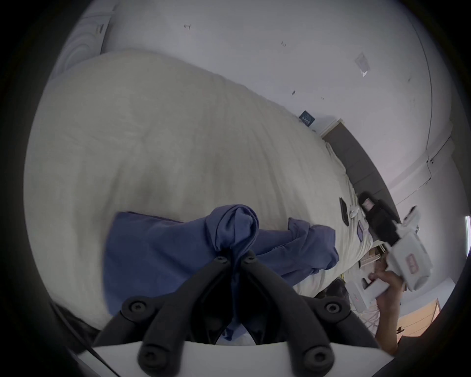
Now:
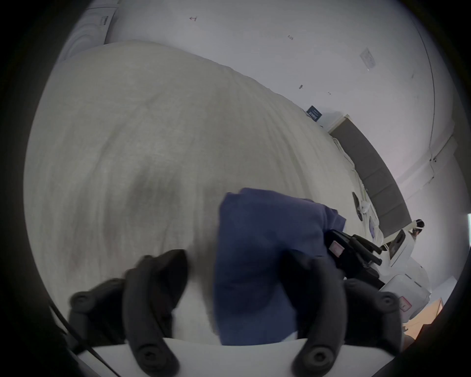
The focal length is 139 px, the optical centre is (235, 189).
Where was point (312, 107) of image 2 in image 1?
[305, 112]
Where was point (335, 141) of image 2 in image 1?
[327, 146]
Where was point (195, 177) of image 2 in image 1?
[182, 203]
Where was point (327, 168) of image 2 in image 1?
[311, 177]
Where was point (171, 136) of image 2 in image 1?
[164, 169]
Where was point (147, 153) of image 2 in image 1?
[147, 186]
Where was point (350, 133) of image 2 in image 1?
[343, 137]
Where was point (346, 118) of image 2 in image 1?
[339, 123]
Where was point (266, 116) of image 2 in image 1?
[250, 133]
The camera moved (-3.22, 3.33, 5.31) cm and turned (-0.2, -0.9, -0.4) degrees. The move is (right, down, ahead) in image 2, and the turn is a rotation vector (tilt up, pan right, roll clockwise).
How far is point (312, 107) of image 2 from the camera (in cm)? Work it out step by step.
Same point in image 1: (305, 112)
Lens distortion: too large to triangulate
Depth by eye ~ 103.3 cm
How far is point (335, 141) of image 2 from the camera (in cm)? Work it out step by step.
Same point in image 1: (327, 146)
Lens distortion: too large to triangulate
Depth by eye ~ 99.8 cm
